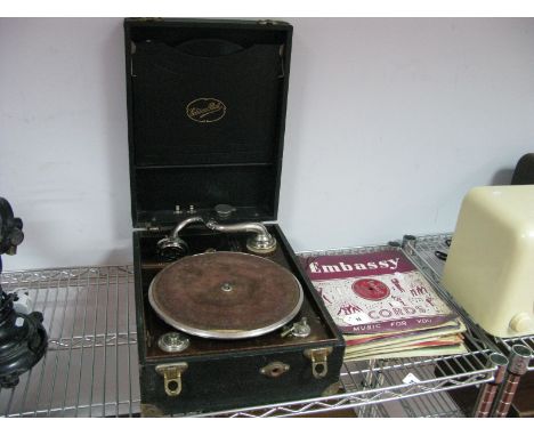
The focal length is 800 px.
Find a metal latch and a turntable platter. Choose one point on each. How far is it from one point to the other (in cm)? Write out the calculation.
Metal latch: pixel (172, 377), depth ≈ 117.0 cm
Turntable platter: pixel (225, 295), depth ≈ 129.7 cm
Offset across the image ≈ 12.9 cm
Depth offset = 129.7 − 117.0 = 12.7 cm
Distance = √(offset across the image² + depth offset²) = √(12.9² + 12.7²) = 18.1 cm
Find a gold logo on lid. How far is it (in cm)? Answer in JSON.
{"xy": [205, 110], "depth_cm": 139.9}
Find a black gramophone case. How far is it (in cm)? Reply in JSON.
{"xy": [207, 169], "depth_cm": 146.3}
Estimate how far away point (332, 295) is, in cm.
142.0
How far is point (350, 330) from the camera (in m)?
1.33
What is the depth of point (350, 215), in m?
1.65
